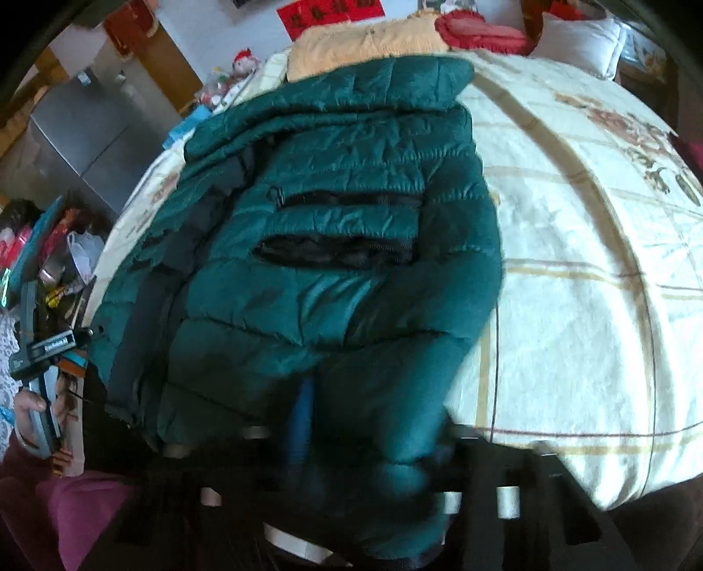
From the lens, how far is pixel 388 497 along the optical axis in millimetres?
70

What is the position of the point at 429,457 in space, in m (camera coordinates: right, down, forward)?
(0.026, 0.049, 0.080)

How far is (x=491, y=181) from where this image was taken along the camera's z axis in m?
0.171

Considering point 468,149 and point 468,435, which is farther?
point 468,149

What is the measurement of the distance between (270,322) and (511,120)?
31.7 centimetres

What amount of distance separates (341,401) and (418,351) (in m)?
0.035

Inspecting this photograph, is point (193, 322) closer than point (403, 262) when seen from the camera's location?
No

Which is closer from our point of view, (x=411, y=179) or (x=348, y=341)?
(x=348, y=341)

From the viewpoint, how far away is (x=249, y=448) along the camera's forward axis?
7.5 cm

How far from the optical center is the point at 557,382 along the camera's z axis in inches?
4.02

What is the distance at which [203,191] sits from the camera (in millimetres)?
266

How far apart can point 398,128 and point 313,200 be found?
0.375 ft

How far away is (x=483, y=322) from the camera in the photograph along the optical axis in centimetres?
10.2

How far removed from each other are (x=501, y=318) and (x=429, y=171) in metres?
0.104

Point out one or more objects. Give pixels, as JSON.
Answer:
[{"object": "orange blanket", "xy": [364, 44]}, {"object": "white pillow", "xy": [579, 39]}]

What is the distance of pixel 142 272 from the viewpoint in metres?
0.209

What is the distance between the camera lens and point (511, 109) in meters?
0.212

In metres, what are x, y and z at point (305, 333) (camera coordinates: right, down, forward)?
(-0.023, 0.010, 0.127)
